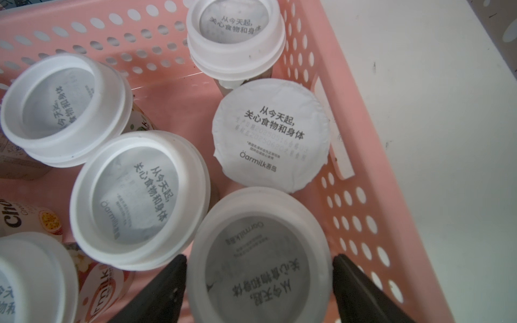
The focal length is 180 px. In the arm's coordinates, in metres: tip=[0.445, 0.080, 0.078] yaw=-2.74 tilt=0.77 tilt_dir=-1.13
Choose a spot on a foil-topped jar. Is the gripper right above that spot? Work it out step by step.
Foil-topped jar: pixel (269, 133)
Going straight down, the gripper lands at: (262, 247)
Error right in the image ≈ 0.006 m
Error up in the image ≈ 0.067 m
Image right, in the arm's axes = (cos(yaw), sin(yaw)) = (cos(-2.74), sin(-2.74)) = (-0.920, -0.391)
Image up, in the arm's axes = (-sin(yaw), cos(yaw)) = (0.391, -0.920)
Move = error right × image right + error up × image up = 0.006 × (-0.920, -0.391) + 0.067 × (0.391, -0.920) = (0.021, -0.064) m
Goal = tip + move = (0.445, 0.080) + (0.021, -0.064) = (0.466, 0.016) m
Distance to move = √(0.021² + (-0.064)²) = 0.067 m
Lined up (within 0.02 m)? 0.067 ≥ 0.02, so no
